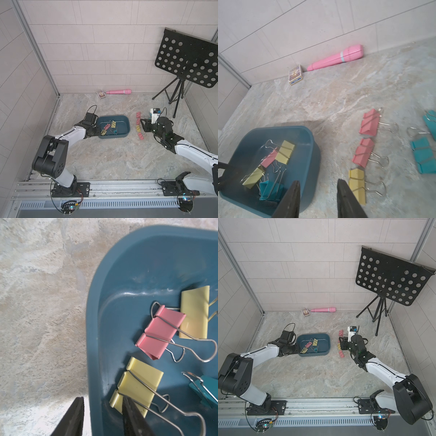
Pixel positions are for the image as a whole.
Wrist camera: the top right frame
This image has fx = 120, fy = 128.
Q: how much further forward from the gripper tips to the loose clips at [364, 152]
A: 11.5 cm
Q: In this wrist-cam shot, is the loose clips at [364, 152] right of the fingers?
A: yes
